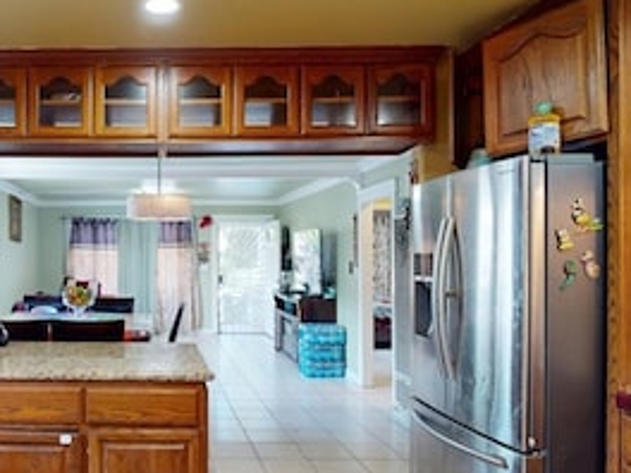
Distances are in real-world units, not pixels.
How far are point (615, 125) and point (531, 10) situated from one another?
63cm

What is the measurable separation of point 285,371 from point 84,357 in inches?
188

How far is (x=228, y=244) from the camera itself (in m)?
10.2

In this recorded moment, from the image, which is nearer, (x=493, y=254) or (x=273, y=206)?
(x=493, y=254)

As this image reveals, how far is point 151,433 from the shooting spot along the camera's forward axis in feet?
7.55

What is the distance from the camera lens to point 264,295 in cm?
1023

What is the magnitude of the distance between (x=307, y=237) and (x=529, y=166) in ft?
20.8

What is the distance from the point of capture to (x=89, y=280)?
935cm

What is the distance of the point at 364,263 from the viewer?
6.56 metres

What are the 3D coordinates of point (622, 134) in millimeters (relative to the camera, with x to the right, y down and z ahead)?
(951, -328, 2388)

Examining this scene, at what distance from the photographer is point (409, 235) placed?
120 inches

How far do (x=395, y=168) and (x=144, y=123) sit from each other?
2.99 meters

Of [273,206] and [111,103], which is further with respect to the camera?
[273,206]

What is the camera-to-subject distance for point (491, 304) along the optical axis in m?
2.42

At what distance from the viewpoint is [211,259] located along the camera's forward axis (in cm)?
1006

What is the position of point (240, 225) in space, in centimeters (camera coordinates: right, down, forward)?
(-132, -17, 1026)

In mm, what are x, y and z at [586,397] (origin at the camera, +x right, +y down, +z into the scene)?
(861, 552, 2380)

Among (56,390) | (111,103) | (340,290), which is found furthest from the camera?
(340,290)

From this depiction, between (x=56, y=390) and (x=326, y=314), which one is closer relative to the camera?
(x=56, y=390)

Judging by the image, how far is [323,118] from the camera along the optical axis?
300 centimetres

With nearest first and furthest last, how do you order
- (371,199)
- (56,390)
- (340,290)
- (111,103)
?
(56,390) → (111,103) → (371,199) → (340,290)

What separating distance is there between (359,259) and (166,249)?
168 inches

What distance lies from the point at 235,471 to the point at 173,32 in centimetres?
259
